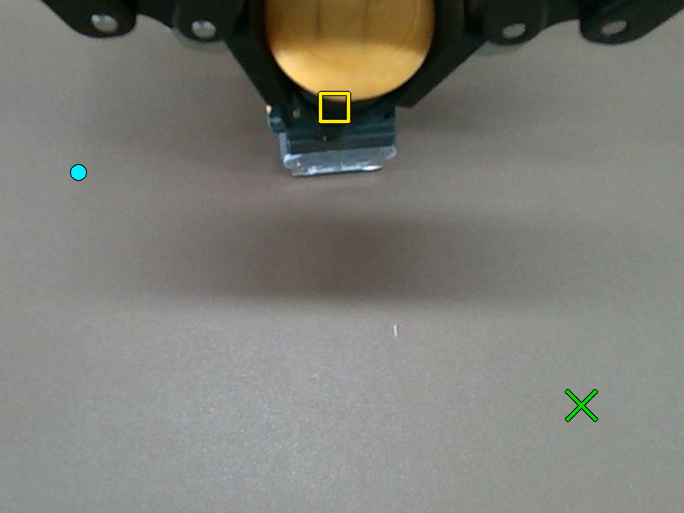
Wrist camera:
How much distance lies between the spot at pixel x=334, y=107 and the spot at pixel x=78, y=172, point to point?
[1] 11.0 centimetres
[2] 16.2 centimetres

[1] 11.0 centimetres

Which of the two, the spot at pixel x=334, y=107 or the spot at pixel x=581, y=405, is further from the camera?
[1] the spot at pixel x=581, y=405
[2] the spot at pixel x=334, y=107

[1] the spot at pixel x=581, y=405

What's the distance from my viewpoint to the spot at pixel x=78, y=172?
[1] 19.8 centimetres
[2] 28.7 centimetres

[1] 19.8 centimetres

